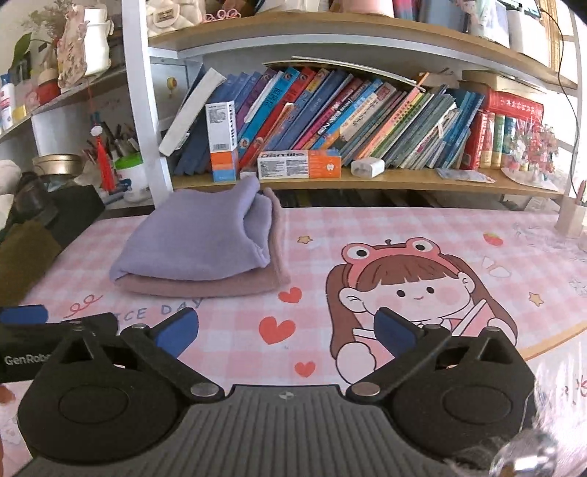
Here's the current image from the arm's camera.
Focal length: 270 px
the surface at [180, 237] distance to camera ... 11.4 inches
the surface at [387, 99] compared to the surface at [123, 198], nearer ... the surface at [387, 99]
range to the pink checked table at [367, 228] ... 14.9 inches
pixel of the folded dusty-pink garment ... [206, 284]
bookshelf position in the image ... [367, 121]
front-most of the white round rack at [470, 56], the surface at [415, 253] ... white round rack not visible
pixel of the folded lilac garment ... [198, 239]
